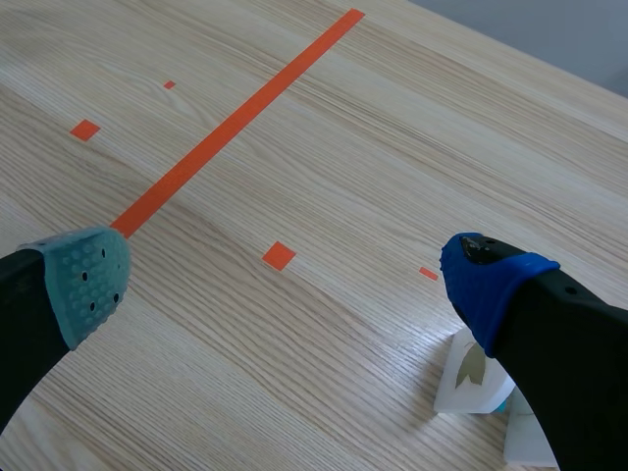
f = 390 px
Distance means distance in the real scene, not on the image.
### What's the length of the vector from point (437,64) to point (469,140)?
~4.5 inches

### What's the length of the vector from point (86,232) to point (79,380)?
~8.5 inches

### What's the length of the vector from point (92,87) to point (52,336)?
~14.7 inches

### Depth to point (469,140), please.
~15.6 inches

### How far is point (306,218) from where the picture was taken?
~13.2 inches

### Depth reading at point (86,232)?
~3.8 inches

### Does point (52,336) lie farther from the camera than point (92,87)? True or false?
False

